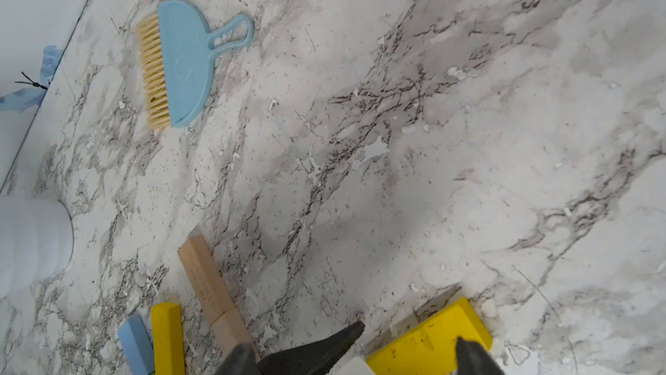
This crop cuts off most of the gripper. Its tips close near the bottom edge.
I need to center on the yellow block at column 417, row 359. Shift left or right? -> right
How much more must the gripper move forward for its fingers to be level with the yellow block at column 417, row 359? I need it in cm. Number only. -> 10.4
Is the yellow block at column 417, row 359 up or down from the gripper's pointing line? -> down
